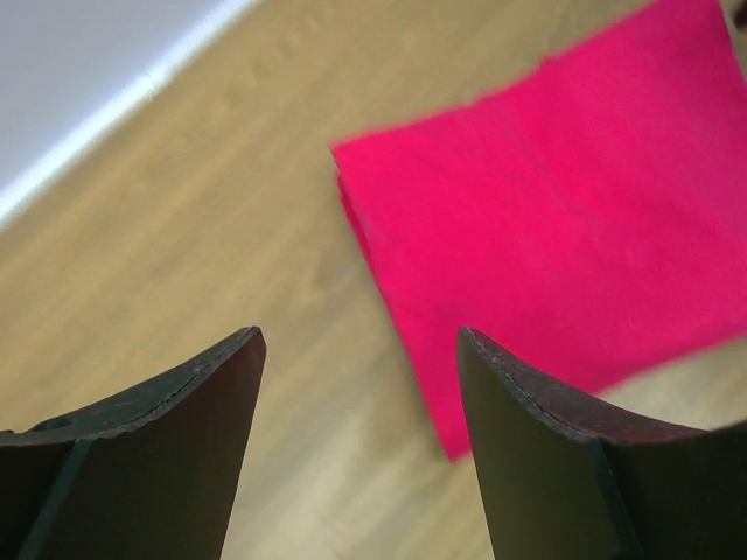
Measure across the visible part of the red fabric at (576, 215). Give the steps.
Physical size ≈ 21.4 cm
Edges: (519, 82), (643, 368)
Apparent size = √((643 - 519)² + (368 - 82)²) = 312 px
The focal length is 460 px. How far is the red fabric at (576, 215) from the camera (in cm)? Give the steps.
Depth = focal length · physical size / apparent size = 460 · 21.4 / 312 = 31.6 cm
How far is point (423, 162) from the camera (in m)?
0.31
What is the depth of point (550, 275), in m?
0.29
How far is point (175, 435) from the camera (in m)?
0.09
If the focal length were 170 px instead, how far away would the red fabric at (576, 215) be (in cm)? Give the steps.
Depth = focal length · physical size / apparent size = 170 · 21.4 / 312 = 11.7 cm
